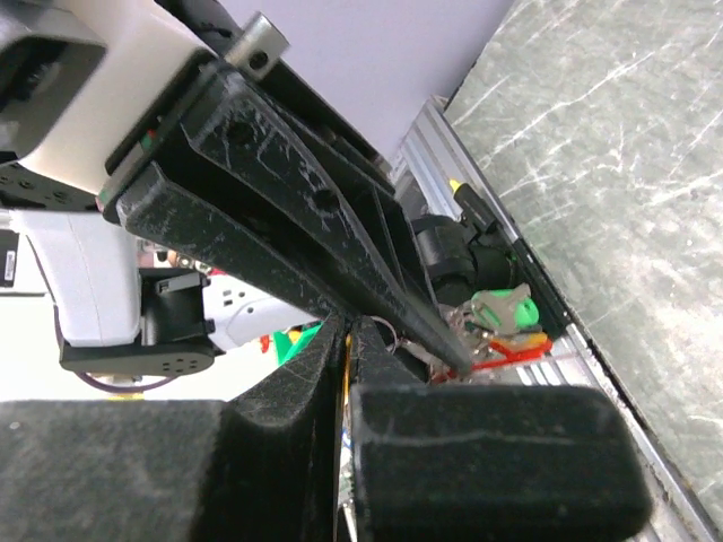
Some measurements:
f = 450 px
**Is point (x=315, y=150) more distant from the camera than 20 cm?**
No

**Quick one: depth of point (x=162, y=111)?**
Approximately 13.1 cm

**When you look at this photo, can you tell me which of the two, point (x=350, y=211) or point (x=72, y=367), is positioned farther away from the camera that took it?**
Point (x=72, y=367)

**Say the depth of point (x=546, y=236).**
Approximately 47.7 cm

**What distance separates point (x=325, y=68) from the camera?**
Approximately 57.7 cm

